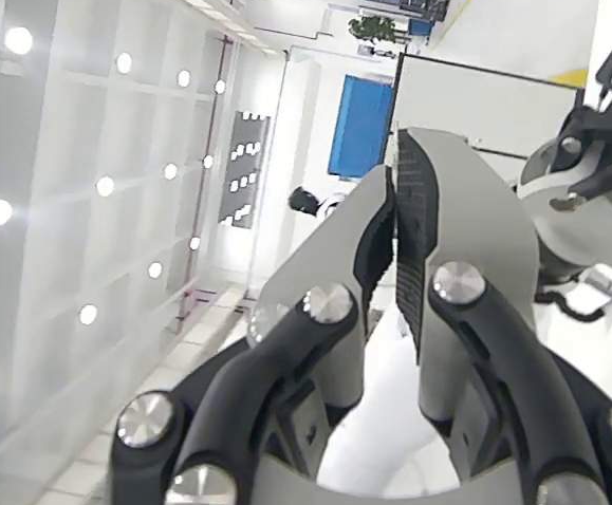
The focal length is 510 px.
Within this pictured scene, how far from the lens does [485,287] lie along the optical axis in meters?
0.095

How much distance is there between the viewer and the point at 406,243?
12.4 centimetres

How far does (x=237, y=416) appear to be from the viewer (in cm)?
8.4

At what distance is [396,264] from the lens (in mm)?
131

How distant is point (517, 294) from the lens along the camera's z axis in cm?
9.9

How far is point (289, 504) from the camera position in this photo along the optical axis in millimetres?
76

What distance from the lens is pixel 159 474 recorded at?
0.085 metres
